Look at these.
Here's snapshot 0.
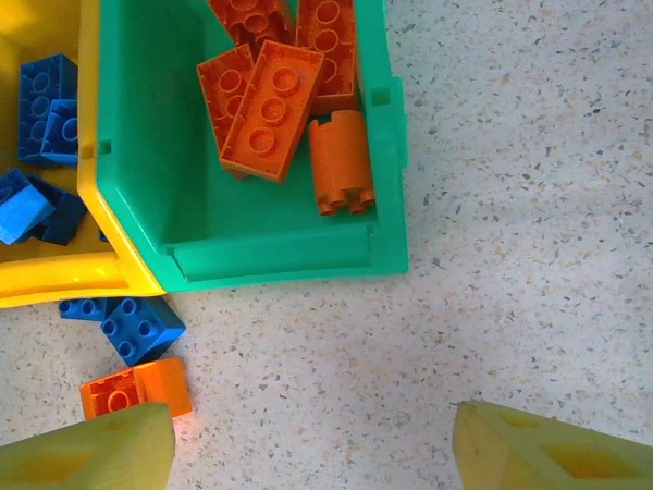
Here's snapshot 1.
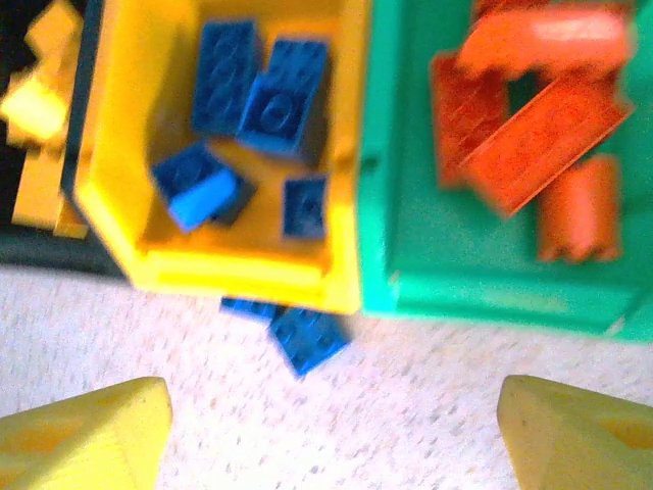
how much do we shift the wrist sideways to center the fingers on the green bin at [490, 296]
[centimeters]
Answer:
Right: 6.5 cm.
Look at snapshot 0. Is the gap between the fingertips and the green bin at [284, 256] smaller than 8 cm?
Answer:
No.
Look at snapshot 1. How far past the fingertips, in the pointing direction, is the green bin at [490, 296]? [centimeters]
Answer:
About 7.1 cm.
